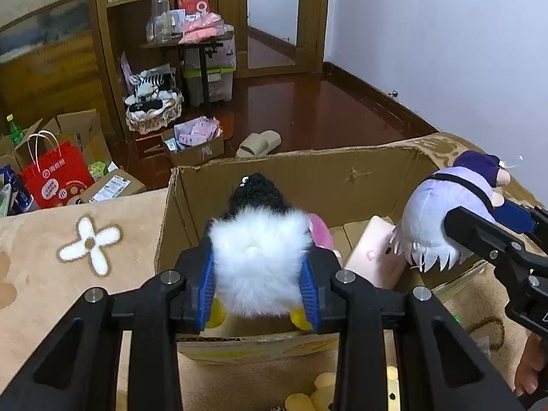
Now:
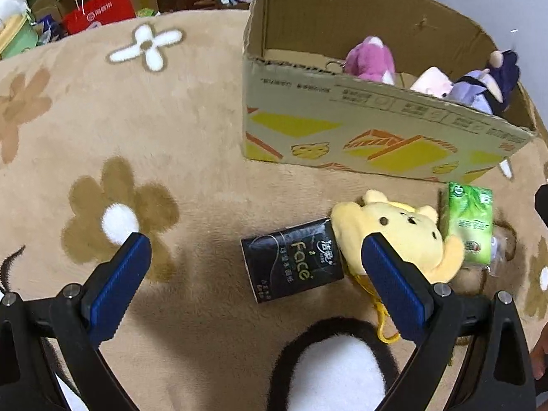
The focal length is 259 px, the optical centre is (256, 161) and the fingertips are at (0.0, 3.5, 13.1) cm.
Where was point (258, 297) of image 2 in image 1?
out of view
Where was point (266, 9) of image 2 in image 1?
[185, 211]
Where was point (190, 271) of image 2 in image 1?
out of view
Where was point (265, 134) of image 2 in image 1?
[205, 356]
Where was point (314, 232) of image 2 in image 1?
out of view
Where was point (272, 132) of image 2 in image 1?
[209, 357]
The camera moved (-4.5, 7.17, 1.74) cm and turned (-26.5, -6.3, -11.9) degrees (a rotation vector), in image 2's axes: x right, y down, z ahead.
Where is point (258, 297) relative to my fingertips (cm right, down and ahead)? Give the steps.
Match in image 1: out of view, so can't triangulate
Depth ~ 15.7 cm
Right of the camera ~ 0.1 cm
Down from the camera ~ 9.1 cm
Offset = (right, down, depth) - fingertips = (0.1, 9.1, 15.7) - (0.0, 3.5, 13.1) = (0.1, 5.6, 2.6) cm
Between the fingers? no
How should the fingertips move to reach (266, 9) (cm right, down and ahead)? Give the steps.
Match in image 1: (185, 211)
Lens distortion: too large to triangulate
Depth ~ 21.9 cm
Right of the camera ~ 0.9 cm
Down from the camera ~ -14.8 cm
Offset = (right, down, depth) - fingertips = (0.9, -14.8, 21.9) - (0.0, 3.5, 13.1) = (0.9, -18.3, 8.8) cm
Between the fingers? no
